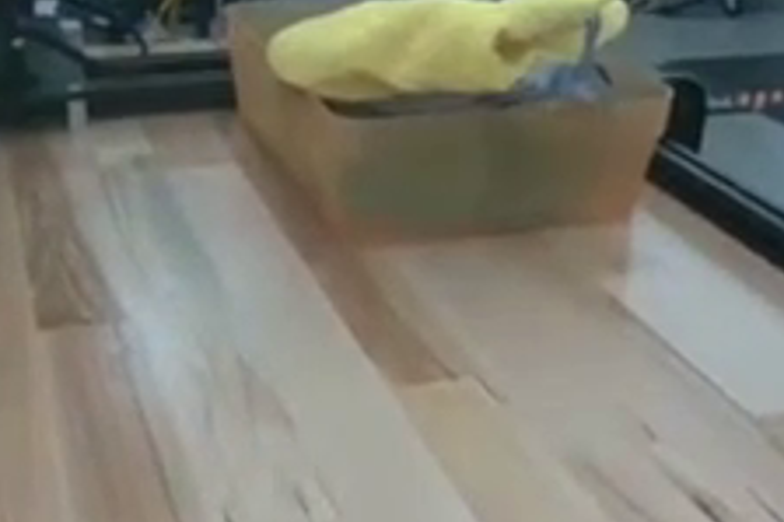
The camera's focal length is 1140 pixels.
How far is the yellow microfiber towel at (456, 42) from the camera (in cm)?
56.5
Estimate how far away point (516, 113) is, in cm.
54.8
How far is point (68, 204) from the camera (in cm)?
61.5
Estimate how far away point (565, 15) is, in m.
0.538
